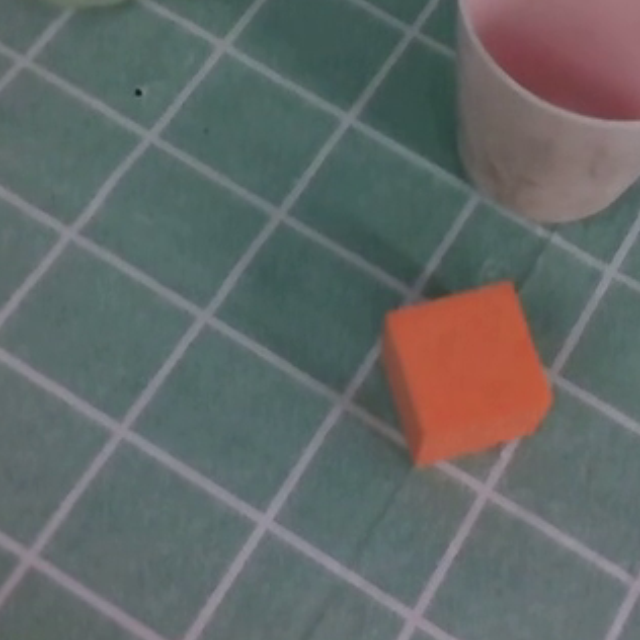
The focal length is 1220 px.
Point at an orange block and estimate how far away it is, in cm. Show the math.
Position in the image: (468, 383)
Edge pixels: (443, 298), (487, 445)
Size in pixels = sqrt((487 - 443)^2 + (445 - 298)^2) = 153 px
Real size: about 4.5 cm
Distance = focal length * real size / size in pixels = 1220 * 4.5 / 153 = 35.9 cm
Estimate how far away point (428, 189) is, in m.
0.39
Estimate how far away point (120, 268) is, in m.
0.37
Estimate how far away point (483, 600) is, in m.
0.34
